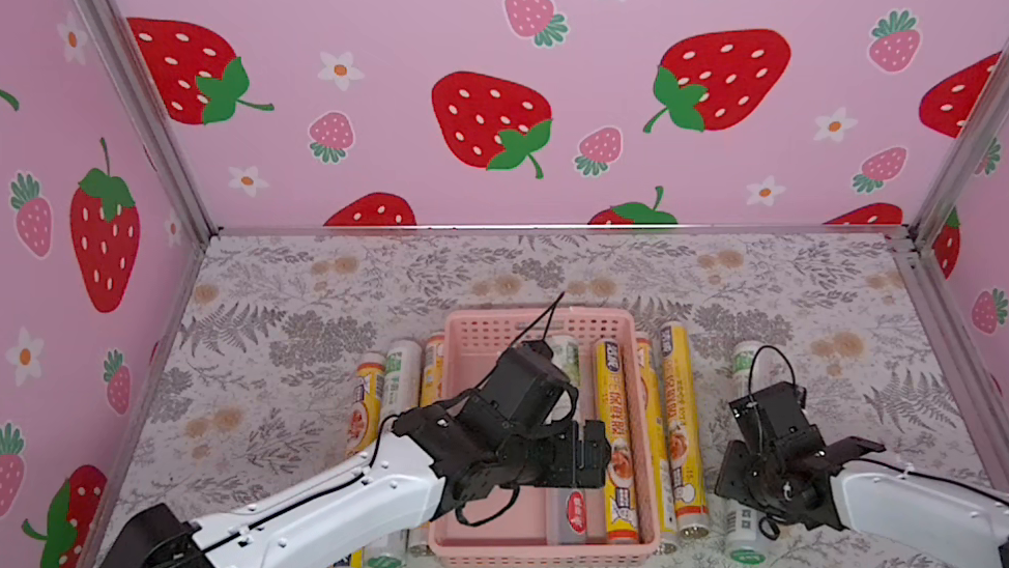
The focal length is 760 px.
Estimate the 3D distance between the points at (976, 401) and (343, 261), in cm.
95.4
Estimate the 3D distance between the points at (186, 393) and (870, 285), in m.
1.022
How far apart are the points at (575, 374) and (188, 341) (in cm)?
56.5
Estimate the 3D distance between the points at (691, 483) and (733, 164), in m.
0.526
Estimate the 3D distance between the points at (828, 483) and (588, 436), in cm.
22.6
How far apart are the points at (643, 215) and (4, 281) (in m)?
0.886
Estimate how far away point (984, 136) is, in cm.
110.3
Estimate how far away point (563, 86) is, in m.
1.074
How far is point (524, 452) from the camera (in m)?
0.700
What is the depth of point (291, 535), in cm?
48.5
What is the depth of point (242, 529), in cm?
47.4
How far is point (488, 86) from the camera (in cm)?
107.7
